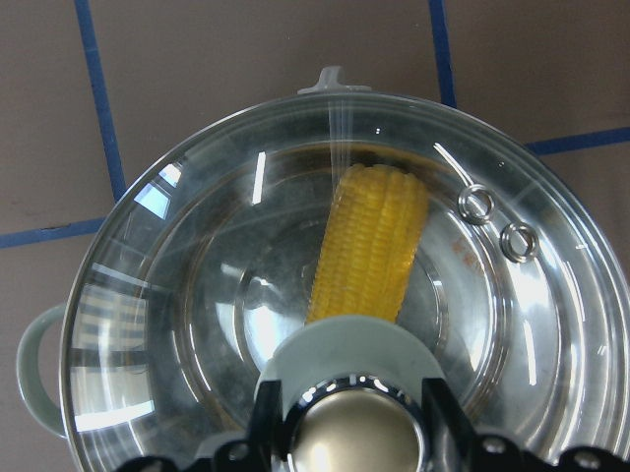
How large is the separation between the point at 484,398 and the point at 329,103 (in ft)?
0.637

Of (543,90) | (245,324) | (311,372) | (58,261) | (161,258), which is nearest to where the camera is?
(311,372)

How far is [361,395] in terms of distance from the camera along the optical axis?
14.2cm

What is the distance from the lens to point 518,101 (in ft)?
1.019

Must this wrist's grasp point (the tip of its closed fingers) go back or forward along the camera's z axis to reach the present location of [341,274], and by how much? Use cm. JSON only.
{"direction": "forward", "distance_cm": 7.7}

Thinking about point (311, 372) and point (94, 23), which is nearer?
point (311, 372)

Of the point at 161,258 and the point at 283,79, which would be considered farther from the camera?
the point at 283,79

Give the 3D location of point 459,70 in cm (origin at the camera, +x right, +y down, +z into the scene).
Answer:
(9.4, -11.1, 31.0)

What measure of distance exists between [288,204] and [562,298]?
14.9 cm

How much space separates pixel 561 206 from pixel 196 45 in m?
0.253

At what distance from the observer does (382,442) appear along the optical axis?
0.453 ft

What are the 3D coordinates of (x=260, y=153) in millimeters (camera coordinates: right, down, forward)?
(-27, -35, 199)

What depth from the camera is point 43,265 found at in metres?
0.333

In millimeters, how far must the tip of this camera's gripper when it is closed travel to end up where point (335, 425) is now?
22

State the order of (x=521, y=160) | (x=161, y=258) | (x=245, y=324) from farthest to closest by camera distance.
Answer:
1. (x=245, y=324)
2. (x=161, y=258)
3. (x=521, y=160)

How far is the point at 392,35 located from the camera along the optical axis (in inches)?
12.15

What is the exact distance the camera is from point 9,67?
319 mm

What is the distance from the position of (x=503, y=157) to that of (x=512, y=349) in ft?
0.400

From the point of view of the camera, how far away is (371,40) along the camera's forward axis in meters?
0.309

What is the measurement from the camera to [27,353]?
0.704 ft

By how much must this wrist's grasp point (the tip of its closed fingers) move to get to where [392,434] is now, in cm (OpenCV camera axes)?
(1.1, 0.1, -2.1)

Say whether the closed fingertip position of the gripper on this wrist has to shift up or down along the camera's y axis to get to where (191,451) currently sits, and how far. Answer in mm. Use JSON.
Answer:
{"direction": "down", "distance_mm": 54}

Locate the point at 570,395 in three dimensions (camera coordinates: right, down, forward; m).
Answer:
(0.115, 0.075, 0.208)

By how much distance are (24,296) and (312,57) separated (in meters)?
0.274

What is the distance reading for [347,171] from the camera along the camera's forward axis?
238 millimetres

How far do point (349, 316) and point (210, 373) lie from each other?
0.139m
